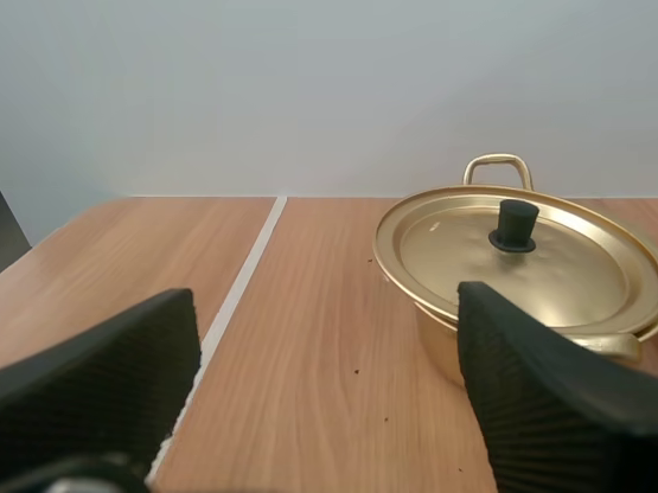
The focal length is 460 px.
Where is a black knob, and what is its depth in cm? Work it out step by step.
Location: (517, 219)
Edges: (511, 252), (516, 200)
Size in pixels = sqrt((516 - 511)^2 + (252 - 200)^2) = 52 px
True size: about 3.1 cm
Distance = focal length * true size / size in pixels = 460 * 3.1 / 52 = 27.4 cm
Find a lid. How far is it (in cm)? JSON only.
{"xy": [580, 273], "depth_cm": 25.8}
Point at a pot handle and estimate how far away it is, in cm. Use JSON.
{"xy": [493, 158], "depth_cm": 36.6}
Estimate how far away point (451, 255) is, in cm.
28.2
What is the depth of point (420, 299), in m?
0.244
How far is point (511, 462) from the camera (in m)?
0.084
